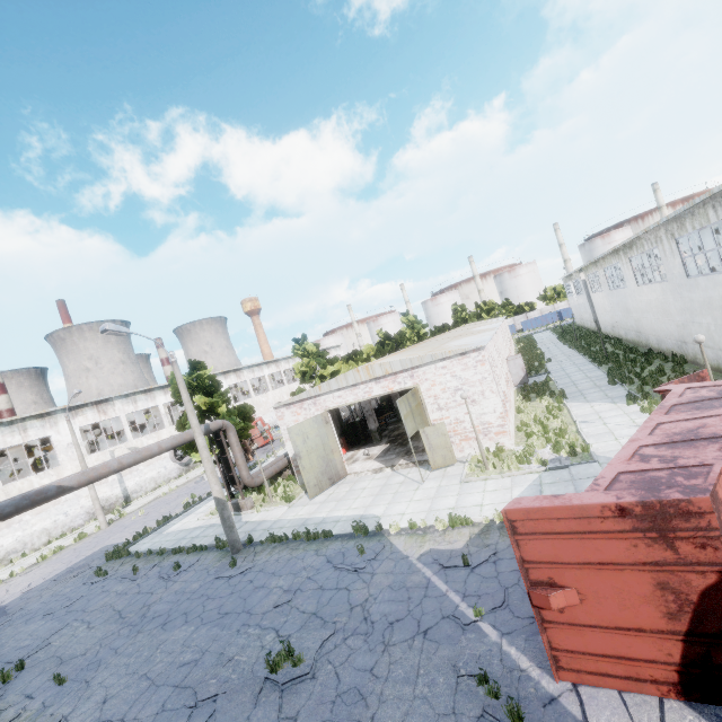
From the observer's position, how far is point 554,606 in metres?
5.80

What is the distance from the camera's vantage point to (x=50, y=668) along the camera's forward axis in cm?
1140

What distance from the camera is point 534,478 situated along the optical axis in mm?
13375

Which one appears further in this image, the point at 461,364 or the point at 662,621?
the point at 461,364

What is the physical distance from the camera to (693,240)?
3694 cm

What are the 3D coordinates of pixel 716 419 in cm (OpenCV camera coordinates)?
(671, 109, 680)

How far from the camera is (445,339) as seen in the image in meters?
28.6

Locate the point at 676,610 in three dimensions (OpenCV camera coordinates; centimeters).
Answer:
(451, 358, 517)

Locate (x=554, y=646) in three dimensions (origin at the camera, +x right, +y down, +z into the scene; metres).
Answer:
(3.26, 4.82, 6.08)

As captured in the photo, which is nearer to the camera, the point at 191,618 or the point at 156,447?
the point at 191,618

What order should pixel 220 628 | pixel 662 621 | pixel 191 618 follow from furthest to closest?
pixel 191 618
pixel 220 628
pixel 662 621

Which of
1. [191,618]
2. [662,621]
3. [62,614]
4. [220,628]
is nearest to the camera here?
[662,621]

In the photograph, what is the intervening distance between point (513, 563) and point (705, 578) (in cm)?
500

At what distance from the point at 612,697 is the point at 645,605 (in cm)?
171

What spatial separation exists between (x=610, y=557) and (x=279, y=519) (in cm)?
1511

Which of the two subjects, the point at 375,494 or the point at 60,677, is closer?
the point at 60,677

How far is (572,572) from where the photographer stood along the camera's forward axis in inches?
226

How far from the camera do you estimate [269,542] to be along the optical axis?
1517 centimetres

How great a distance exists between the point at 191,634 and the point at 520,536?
34.4 ft

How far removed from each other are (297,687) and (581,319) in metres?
57.1

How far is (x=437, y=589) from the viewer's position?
9305mm

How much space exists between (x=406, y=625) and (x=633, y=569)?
532cm

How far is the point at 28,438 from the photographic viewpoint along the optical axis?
28.1 metres
